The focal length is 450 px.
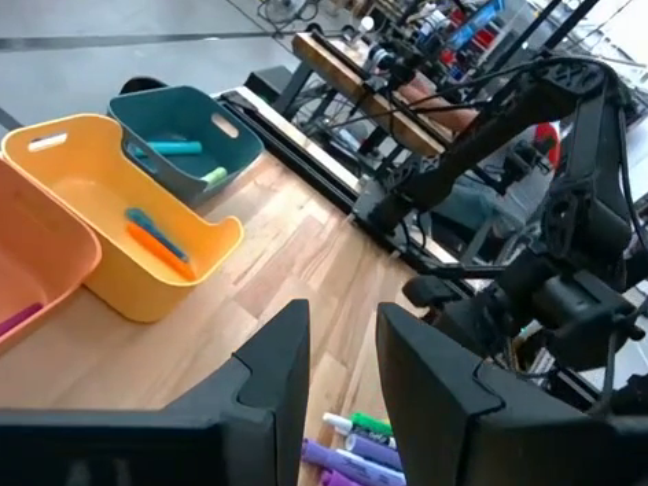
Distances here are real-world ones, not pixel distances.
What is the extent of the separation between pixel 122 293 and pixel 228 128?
1.138 feet

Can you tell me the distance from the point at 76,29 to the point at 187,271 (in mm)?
2669

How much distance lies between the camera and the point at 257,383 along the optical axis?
64 millimetres

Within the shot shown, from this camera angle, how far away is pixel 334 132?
316.7 cm

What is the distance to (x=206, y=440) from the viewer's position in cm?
3.4

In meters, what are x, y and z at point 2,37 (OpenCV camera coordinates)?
(-1.499, -0.956, 2.015)

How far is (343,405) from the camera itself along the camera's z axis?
493 millimetres

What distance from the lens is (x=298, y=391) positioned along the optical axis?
0.08 metres

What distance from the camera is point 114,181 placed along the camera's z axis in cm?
48.7

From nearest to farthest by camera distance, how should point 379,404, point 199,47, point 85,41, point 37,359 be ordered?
point 37,359 < point 379,404 < point 85,41 < point 199,47

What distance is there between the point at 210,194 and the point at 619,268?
0.46 meters

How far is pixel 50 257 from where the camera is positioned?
0.35m

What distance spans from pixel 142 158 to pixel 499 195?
1628mm

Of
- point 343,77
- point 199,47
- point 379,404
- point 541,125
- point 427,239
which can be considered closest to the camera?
point 379,404

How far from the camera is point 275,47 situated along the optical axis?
467.5 centimetres

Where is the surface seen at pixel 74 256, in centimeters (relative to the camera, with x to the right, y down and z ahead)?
(-19.8, 1.0, 34.5)

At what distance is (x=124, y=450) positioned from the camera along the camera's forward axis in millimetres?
34

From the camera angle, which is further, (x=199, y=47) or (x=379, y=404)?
(x=199, y=47)

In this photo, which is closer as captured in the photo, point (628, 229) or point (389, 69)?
point (628, 229)

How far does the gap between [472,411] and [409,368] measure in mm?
22

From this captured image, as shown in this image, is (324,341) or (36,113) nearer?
(324,341)

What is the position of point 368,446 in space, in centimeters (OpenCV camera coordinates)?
(4.5, 20.8, 45.2)

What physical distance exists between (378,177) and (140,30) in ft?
8.94
